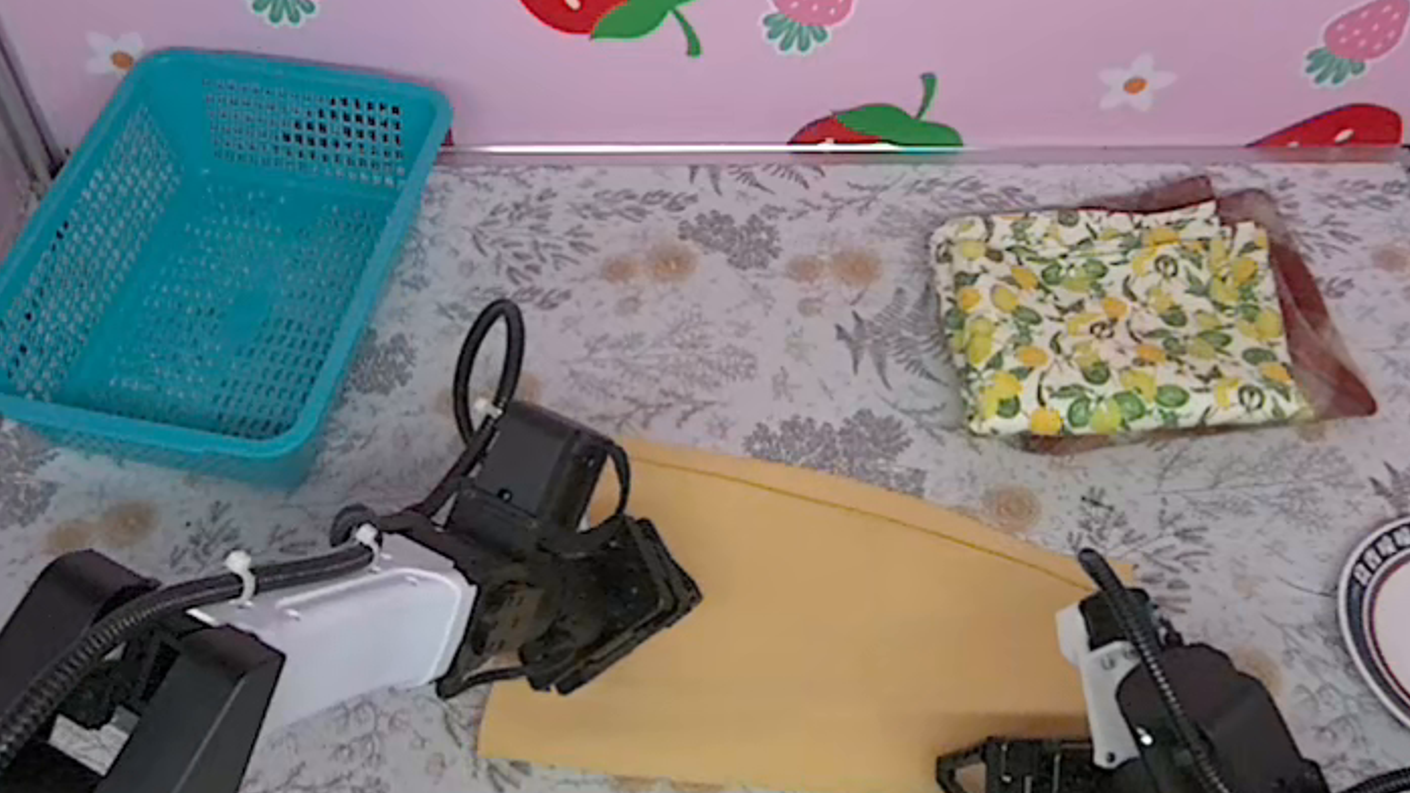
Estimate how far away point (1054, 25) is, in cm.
118.5
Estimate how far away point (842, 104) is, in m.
1.223
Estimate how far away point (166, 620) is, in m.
0.529
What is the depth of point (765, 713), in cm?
90.7
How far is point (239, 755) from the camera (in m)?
0.506
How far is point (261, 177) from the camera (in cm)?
121.4
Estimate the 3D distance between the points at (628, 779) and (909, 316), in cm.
42.6
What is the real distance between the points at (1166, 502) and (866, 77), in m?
0.421
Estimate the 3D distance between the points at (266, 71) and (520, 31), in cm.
20.7
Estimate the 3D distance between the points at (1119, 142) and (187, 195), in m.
0.792
